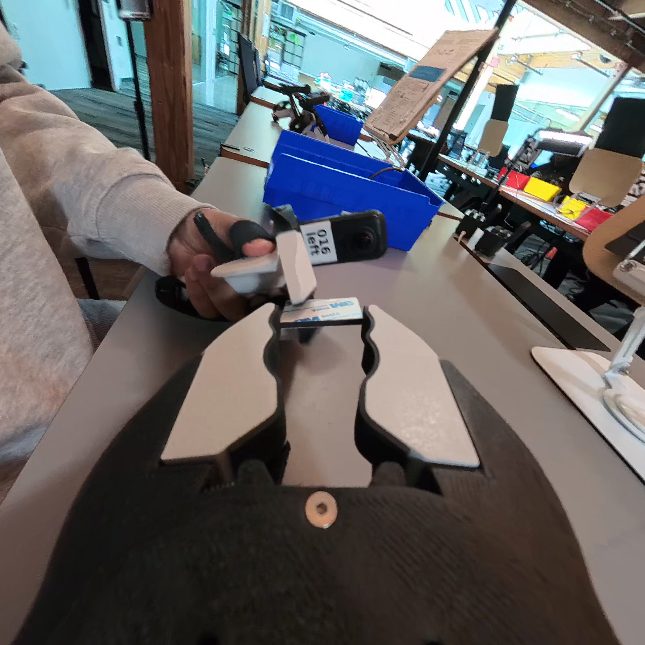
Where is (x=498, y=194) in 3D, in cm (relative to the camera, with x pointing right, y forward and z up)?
(133.2, 204.9, 97.1)

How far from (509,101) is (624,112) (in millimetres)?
991

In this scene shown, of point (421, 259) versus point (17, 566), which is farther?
point (421, 259)

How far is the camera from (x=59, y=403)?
17.7cm

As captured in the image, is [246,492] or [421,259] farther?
[421,259]

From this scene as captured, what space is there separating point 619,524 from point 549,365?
0.184 metres

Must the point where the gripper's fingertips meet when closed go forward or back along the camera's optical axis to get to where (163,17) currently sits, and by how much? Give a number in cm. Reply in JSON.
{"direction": "forward", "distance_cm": 109.5}

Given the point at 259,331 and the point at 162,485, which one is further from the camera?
the point at 259,331

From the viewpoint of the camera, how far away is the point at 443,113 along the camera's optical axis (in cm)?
348.9

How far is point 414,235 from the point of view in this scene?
0.490 meters

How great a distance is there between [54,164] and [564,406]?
21.65 inches

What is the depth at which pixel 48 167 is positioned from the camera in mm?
219

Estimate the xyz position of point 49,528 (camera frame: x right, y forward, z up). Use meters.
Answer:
(-0.131, 0.130, -0.099)

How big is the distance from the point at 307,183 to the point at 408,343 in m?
0.381

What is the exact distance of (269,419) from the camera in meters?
0.072

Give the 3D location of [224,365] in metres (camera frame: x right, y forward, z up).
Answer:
(-0.032, 0.089, -0.014)

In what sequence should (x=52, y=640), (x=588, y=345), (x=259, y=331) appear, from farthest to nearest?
1. (x=588, y=345)
2. (x=259, y=331)
3. (x=52, y=640)

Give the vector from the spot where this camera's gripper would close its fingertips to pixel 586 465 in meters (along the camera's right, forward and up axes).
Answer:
(0.246, 0.106, -0.140)

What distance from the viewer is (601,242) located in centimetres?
30.9

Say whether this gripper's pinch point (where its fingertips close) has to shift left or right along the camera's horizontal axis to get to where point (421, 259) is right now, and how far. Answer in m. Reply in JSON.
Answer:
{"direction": "right", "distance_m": 0.188}

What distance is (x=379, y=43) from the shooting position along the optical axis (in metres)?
4.874

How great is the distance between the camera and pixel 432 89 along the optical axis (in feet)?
3.272

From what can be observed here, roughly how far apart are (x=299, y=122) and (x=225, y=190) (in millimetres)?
674

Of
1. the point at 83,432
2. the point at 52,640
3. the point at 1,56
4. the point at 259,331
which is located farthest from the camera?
the point at 1,56

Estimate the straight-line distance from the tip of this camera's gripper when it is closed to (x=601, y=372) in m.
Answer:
0.464

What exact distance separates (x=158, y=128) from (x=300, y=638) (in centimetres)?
206.7

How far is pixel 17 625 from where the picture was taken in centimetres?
10.8
